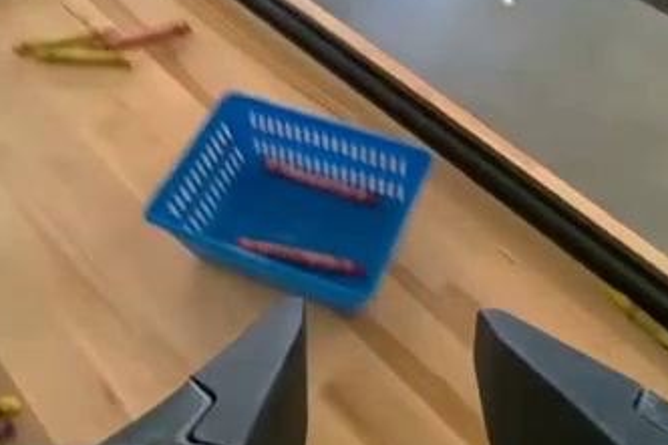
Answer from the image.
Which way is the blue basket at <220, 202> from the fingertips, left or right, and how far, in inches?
Maybe 3.9 inches left.
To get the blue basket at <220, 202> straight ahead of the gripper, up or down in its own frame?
It's down in the gripper's frame.
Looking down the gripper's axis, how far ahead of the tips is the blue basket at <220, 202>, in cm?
About 34.3 centimeters.
